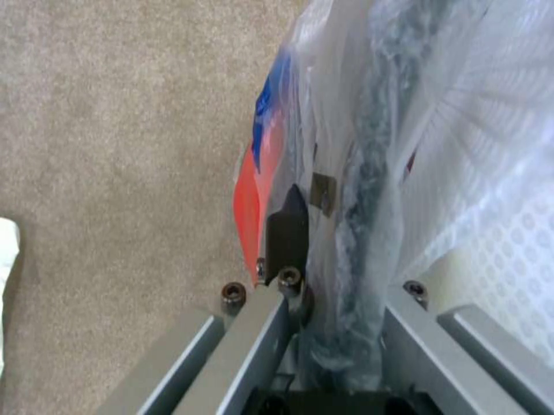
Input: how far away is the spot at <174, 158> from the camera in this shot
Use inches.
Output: around 17.1 inches
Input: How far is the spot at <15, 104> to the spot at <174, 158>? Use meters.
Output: around 0.237 meters
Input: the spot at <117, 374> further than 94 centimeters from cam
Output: no
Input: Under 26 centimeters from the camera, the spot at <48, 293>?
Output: no
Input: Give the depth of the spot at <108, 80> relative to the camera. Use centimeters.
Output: around 43.5 centimeters
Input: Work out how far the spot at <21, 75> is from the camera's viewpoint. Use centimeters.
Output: around 41.8 centimeters
